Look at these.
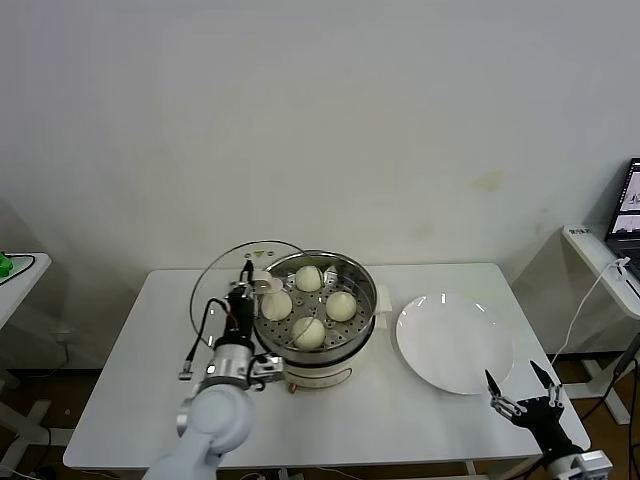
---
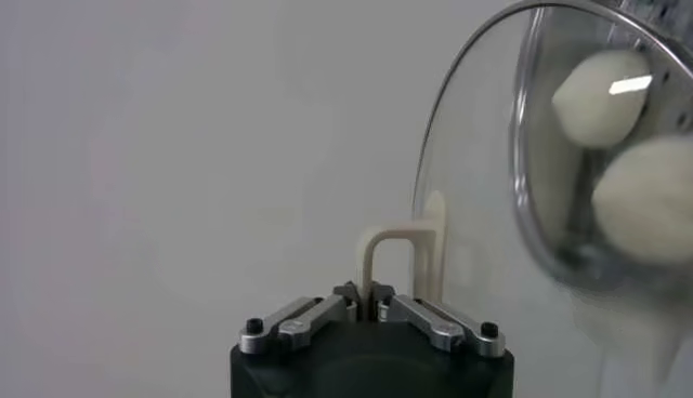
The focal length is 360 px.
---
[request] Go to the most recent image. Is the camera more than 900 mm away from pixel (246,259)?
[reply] No
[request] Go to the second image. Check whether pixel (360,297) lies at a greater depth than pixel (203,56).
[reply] No
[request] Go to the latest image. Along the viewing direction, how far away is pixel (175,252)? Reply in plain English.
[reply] The distance from the camera to pixel (175,252) comes out to 544 mm.
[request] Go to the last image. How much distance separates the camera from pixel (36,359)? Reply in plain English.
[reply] The scene depth at pixel (36,359) is 588 mm.
